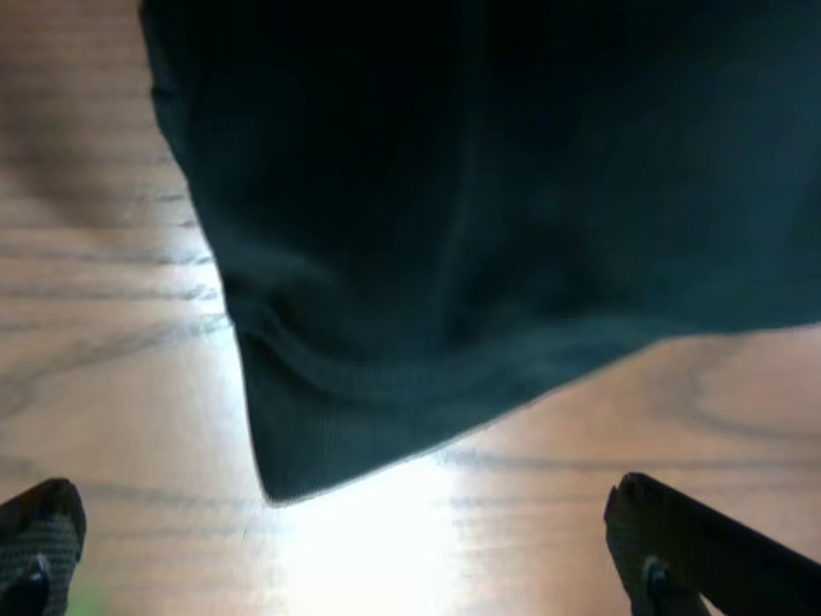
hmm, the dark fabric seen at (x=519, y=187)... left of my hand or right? right
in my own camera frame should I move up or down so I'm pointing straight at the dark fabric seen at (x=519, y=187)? up
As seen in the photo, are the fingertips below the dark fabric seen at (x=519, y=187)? yes
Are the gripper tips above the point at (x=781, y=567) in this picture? yes
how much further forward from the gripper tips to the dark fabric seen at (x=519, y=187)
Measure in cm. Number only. 5.7
